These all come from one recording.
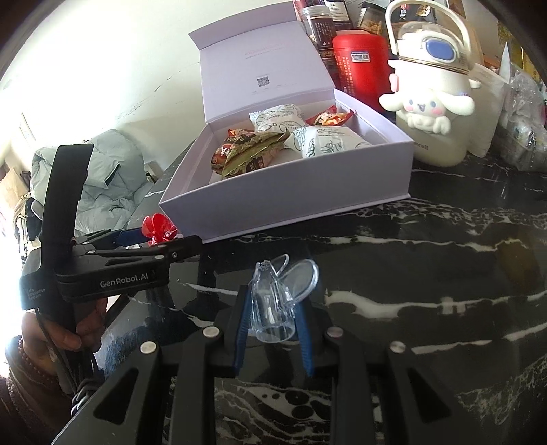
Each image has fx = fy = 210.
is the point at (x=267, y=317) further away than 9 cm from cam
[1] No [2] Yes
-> [2]
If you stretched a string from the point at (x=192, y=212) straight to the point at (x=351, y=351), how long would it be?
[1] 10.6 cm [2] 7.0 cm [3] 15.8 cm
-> [3]
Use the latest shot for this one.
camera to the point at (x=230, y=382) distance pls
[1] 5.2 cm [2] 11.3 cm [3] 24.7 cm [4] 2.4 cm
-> [2]
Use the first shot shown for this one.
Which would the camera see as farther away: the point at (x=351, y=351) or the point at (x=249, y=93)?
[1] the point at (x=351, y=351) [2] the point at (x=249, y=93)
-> [2]
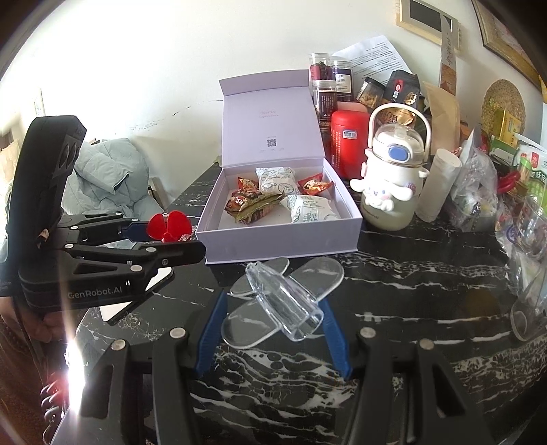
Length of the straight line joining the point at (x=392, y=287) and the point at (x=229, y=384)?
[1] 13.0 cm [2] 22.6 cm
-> [2]
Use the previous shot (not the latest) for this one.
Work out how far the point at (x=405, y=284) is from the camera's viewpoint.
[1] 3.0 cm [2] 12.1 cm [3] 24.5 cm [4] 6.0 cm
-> [2]
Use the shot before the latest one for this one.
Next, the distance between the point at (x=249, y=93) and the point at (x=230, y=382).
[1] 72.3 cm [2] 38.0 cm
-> [2]
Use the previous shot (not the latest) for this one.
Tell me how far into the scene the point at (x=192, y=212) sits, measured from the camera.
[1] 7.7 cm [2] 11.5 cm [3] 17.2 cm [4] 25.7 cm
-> [3]
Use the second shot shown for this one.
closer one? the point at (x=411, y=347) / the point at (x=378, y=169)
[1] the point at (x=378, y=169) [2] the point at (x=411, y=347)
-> [2]
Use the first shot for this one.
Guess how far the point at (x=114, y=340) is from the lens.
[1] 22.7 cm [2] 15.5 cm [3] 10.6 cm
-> [2]
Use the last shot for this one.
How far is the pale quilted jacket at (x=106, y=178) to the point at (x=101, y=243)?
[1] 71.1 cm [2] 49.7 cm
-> [1]
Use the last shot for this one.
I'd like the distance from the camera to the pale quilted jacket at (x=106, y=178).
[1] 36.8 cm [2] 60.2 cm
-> [2]
